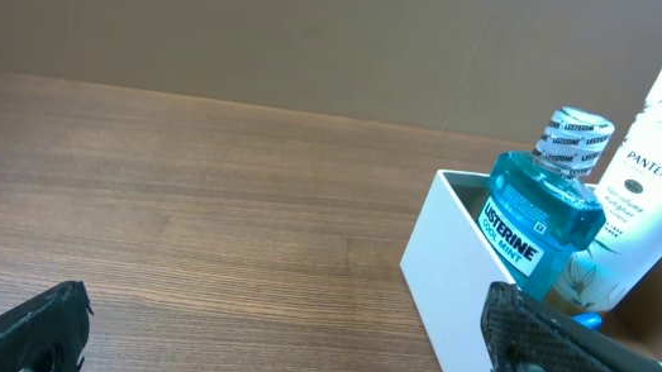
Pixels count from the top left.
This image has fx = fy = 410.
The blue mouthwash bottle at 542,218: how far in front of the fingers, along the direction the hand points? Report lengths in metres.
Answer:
0.138 metres
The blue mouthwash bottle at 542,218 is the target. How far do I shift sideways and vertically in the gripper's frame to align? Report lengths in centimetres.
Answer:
15.7 centimetres to the right, 7.2 centimetres down
